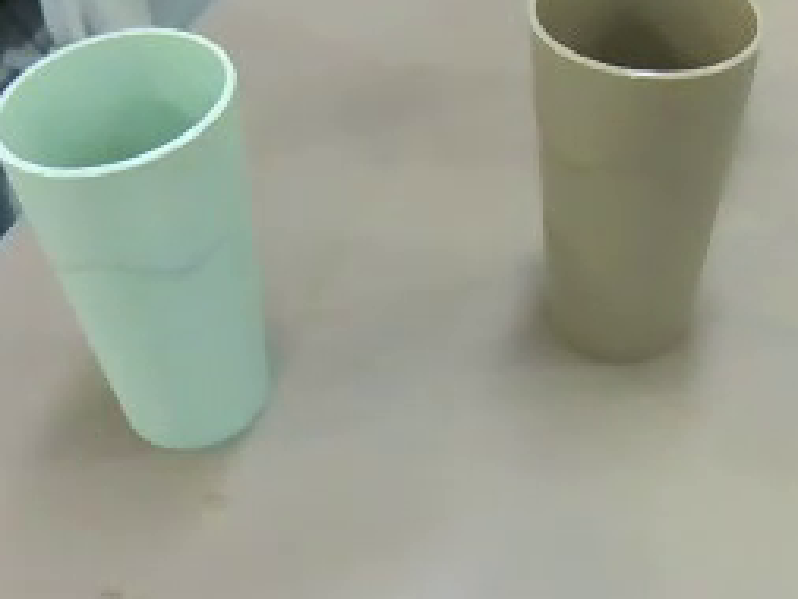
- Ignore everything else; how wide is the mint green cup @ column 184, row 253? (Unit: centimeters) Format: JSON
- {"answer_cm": 7.5}
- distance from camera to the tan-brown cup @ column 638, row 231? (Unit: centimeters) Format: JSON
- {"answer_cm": 44.0}
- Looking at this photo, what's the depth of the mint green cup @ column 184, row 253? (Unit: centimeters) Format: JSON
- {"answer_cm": 39.4}
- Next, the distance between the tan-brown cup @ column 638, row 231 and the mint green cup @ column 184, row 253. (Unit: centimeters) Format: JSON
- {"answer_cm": 17.5}
